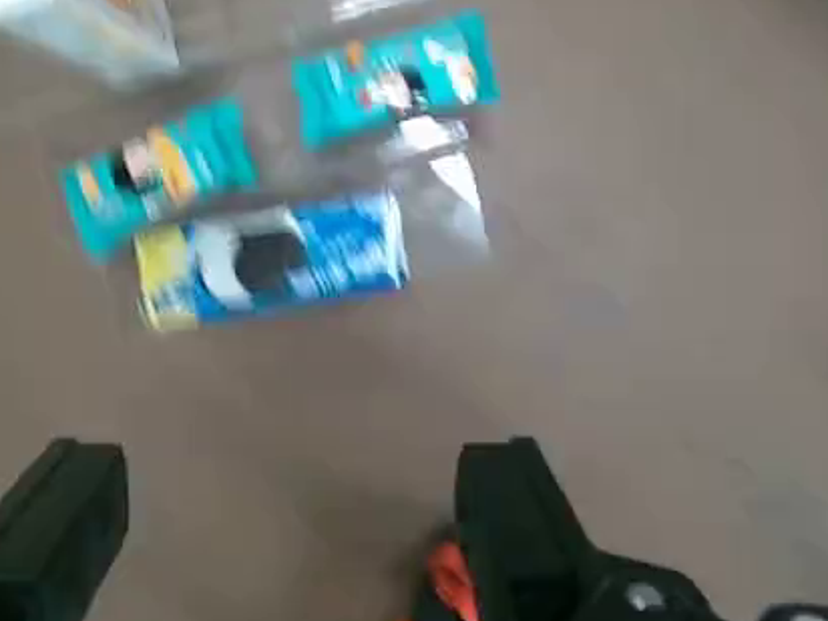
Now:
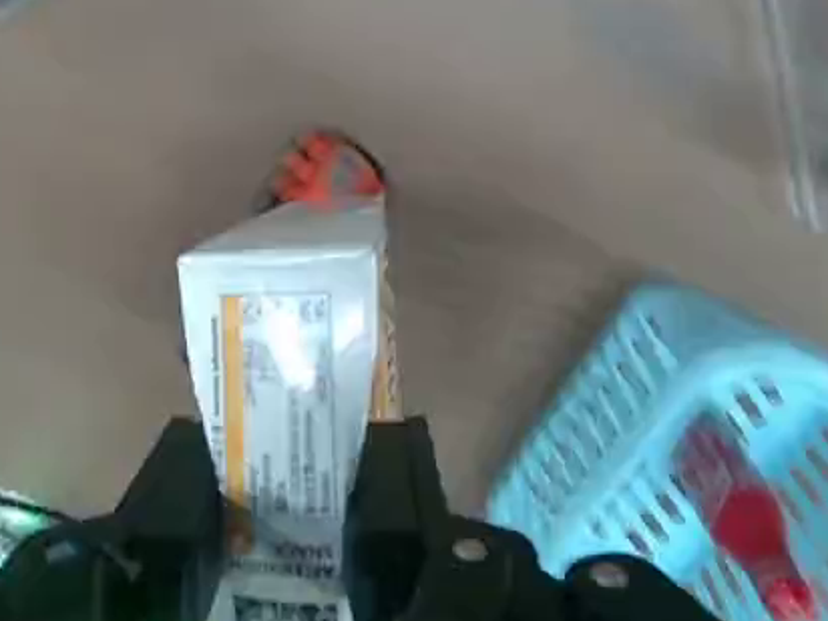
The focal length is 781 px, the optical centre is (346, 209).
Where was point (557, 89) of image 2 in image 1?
[705, 543]
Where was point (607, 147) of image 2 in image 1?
[743, 613]
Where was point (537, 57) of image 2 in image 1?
[692, 508]
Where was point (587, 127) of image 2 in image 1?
[727, 588]
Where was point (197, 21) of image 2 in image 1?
[384, 386]
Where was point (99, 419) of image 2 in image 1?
out of view
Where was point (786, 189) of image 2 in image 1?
out of view
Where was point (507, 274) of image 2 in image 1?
out of view
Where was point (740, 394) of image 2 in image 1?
out of view
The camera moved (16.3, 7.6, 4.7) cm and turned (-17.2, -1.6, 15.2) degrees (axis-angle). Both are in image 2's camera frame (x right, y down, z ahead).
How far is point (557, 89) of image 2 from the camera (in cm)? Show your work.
Same point in image 1: (705, 543)
Lens distortion: small
With the camera's turn undone = (705, 543) rotated by (17.2, 1.6, -15.2) degrees = (751, 195)
Shift in x = 751 − 557 = 194 px
Pixels from centre = 751 − 346 = 405 px
Depth = (focal length × move right − pixels from centre × move ahead) / shift = (781 × 16.3 − 405 × 4.7) / 194 = (12730.3 − 1903.5) / 194 = 10826.8 / 194 = 55.8 cm
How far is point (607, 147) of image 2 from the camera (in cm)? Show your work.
Same point in image 1: (743, 613)
Lens distortion: small
With the camera's turn undone = (743, 613) rotated by (17.2, 1.6, -15.2) degrees = (794, 246)
Shift in x = 794 − 607 = 187 px
Pixels from centre = 794 − 346 = 448 px
Depth = (focal length × move right − pixels from centre × move ahead) / shift = (781 × 16.3 − 448 × 4.7) / 187 = (12730.3 − 2105.6) / 187 = 10624.7 / 187 = 56.8 cm
